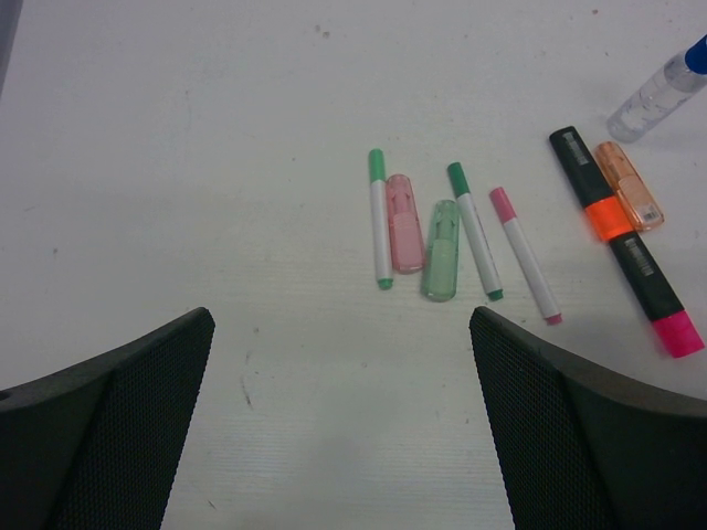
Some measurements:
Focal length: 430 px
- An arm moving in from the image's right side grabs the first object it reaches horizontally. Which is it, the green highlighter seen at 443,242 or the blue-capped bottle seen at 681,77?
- The blue-capped bottle
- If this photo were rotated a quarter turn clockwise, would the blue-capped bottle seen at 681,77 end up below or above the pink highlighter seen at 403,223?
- Below
